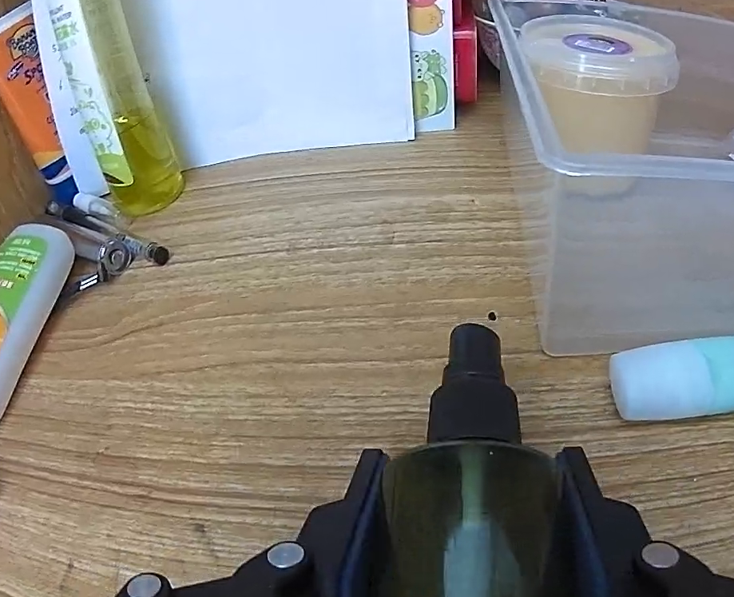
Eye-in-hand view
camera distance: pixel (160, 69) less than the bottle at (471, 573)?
no
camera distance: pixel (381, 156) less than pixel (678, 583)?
no
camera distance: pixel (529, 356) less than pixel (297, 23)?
yes
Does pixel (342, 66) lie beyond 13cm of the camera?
yes
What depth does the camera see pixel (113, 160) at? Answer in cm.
22.2
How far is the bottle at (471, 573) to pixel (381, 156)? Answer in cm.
20.7
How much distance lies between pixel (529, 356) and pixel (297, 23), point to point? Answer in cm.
18.6
